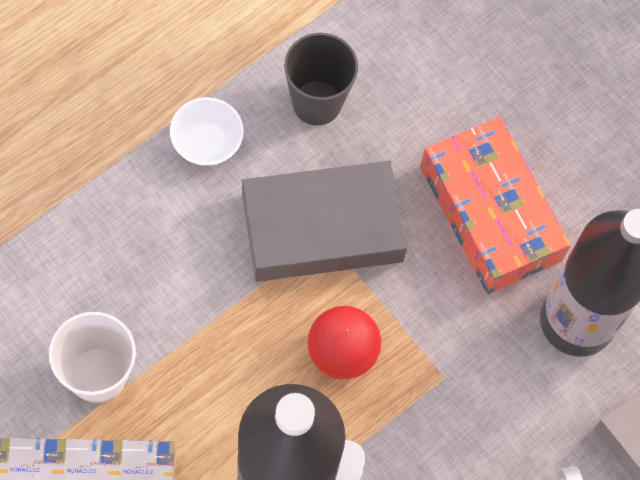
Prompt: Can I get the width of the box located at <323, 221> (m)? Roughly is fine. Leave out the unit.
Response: 0.1

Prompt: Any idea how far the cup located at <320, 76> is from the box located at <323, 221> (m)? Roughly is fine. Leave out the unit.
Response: 0.2

